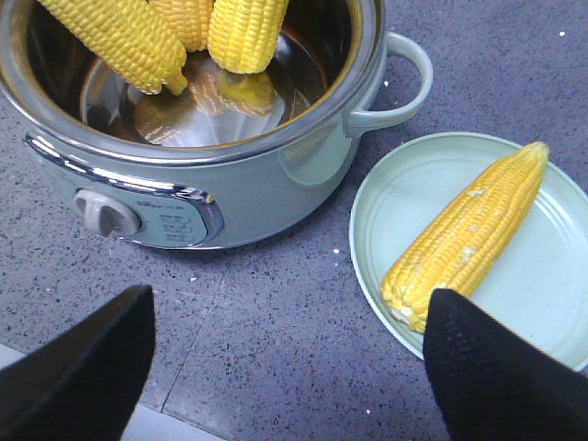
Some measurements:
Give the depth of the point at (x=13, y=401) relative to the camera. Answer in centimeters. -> Approximately 6.6 centimeters.
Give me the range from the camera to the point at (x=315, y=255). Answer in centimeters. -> Approximately 35.4 centimeters.
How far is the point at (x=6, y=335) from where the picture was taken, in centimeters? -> I'd say 31.5 centimeters.
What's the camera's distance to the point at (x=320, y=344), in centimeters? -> I'd estimate 32.5 centimeters.
